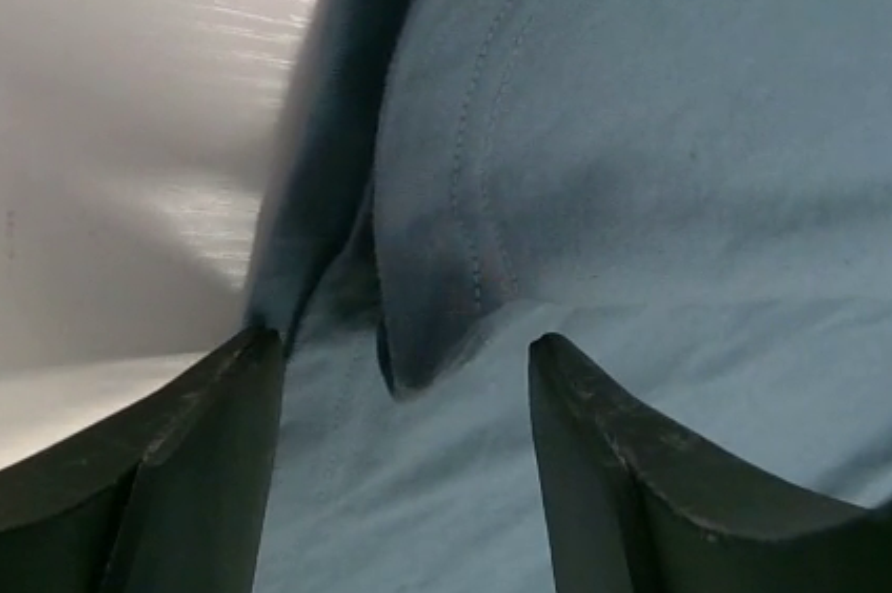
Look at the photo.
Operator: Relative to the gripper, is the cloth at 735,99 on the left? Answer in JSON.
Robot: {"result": false}
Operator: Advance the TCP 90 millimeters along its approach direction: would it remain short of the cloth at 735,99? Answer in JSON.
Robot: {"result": false}
